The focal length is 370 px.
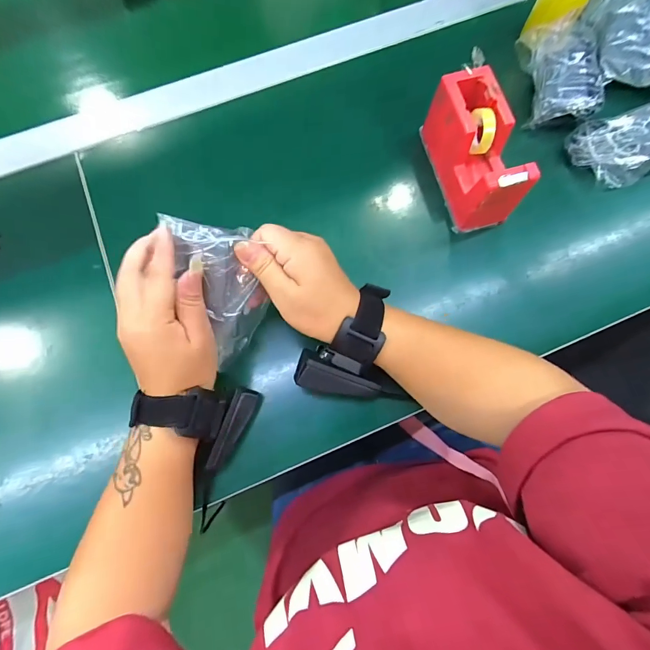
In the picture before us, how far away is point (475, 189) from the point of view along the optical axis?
0.33 meters

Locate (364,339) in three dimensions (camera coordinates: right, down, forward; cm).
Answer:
(2.9, 1.0, 27.0)

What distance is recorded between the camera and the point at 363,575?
26.7cm

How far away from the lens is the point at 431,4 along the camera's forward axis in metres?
0.45

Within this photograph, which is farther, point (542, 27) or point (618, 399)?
point (618, 399)

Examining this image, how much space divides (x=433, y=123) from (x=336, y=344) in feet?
0.88

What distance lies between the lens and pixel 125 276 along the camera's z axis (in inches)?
10.01

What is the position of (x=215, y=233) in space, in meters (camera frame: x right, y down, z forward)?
(-0.078, -0.066, 0.259)

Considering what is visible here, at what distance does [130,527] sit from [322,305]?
0.21 meters

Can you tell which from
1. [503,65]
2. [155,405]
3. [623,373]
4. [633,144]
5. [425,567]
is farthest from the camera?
[623,373]

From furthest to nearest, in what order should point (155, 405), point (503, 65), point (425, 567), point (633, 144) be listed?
point (503, 65), point (633, 144), point (155, 405), point (425, 567)

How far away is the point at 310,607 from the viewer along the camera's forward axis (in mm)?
256

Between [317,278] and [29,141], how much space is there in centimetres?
39.8

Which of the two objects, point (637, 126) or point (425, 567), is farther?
point (637, 126)

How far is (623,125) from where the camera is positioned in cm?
38.2

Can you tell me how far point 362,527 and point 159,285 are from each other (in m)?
0.33

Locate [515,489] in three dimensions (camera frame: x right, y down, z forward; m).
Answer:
(0.135, 0.116, 0.269)

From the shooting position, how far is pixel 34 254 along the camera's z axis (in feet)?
1.33

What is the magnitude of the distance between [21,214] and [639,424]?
0.58 meters

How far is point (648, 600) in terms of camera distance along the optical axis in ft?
0.52

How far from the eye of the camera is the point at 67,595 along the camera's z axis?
26.5cm

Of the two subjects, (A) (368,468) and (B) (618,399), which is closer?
(A) (368,468)

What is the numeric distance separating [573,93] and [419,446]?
1.464ft
